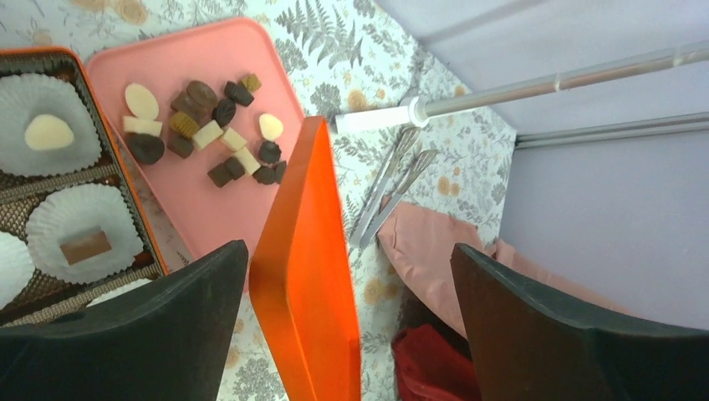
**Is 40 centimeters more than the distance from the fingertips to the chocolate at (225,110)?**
yes

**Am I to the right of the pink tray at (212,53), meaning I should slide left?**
yes

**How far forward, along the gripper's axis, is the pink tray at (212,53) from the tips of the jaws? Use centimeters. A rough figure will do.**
Close to 33 centimeters.

